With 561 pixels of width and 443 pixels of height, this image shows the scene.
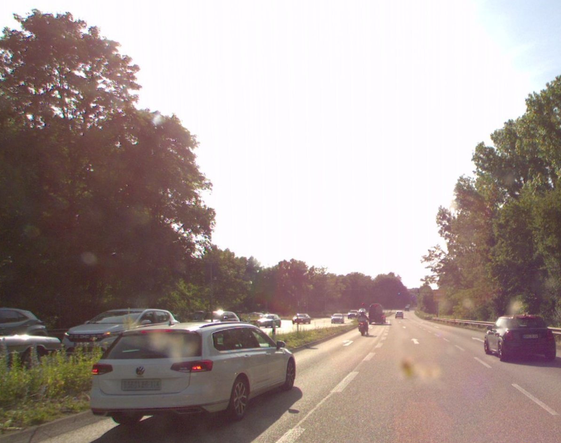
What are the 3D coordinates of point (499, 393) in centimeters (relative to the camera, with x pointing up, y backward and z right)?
(-305, -736, 393)

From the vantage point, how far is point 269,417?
22.7ft

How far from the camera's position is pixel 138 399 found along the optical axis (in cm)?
564

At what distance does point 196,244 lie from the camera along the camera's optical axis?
159ft

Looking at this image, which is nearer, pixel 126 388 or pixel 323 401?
pixel 126 388

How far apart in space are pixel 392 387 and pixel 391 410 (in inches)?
91.2

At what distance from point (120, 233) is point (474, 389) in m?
28.4

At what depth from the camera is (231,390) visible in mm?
6759

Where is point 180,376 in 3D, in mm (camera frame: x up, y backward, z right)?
(-1822, -5751, -1134)

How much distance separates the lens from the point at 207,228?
157 ft

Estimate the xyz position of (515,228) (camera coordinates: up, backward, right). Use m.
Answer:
(-0.05, -30.73, 16.88)

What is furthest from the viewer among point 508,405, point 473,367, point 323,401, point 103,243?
point 103,243

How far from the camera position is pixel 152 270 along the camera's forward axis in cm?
3806

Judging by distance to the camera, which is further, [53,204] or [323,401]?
[53,204]

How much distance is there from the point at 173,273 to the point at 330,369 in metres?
32.2

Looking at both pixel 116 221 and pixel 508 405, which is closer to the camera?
pixel 508 405

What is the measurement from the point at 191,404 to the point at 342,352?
527 inches

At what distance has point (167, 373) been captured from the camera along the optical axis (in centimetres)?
575

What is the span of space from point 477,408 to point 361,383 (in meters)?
3.51

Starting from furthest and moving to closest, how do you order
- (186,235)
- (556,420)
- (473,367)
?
(186,235), (473,367), (556,420)

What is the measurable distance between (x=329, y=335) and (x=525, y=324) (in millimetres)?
19614

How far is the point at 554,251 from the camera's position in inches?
854

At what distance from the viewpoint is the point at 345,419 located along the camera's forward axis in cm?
630
